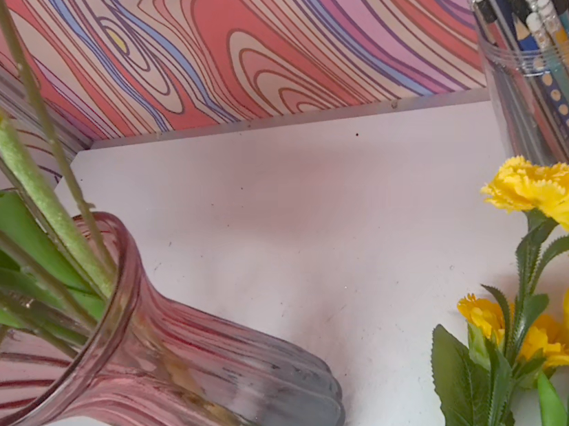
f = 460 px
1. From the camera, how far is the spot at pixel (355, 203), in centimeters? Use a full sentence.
In camera coordinates, the spot at pixel (355, 203) has a depth of 47.0 cm.
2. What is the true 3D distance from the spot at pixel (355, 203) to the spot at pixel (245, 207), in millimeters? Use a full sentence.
The straight-line distance between the spot at pixel (355, 203) and the spot at pixel (245, 207) is 148 mm.
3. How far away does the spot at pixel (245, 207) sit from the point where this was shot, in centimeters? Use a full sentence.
Seen from the camera, the spot at pixel (245, 207) lies at a depth of 56.4 cm.
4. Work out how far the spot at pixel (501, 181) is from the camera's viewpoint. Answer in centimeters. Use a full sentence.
The camera sees the spot at pixel (501, 181) at a depth of 23.7 cm.
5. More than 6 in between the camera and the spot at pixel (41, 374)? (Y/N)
Y
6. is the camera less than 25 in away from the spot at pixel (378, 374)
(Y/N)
Y
